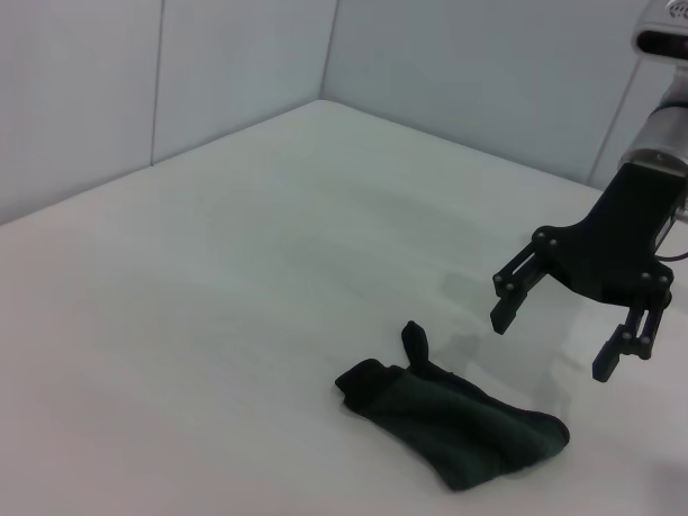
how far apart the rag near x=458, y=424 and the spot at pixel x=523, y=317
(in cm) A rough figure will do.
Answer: 19 cm
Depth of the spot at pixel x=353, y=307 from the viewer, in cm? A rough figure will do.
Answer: 54 cm
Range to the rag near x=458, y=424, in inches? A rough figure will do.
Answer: 16 in
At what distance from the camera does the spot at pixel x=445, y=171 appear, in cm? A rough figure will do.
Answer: 85 cm
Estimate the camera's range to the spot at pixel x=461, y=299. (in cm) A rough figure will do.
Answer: 59 cm
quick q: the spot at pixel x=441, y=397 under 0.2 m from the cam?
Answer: Nope
